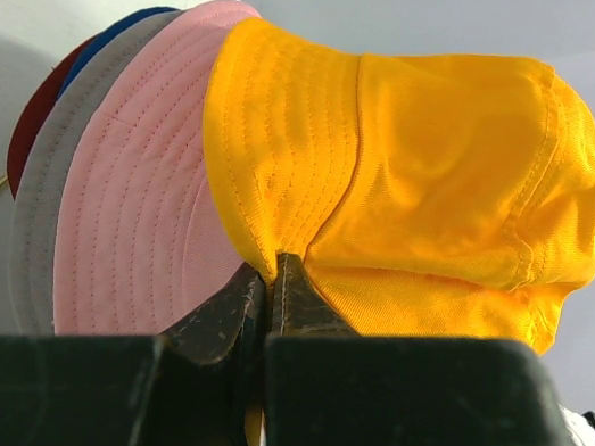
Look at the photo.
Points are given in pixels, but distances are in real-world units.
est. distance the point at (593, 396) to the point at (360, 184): 37.0 in
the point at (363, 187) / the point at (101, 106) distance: 3.9 in
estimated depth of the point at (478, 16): 28.3 in
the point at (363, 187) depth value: 6.3 in
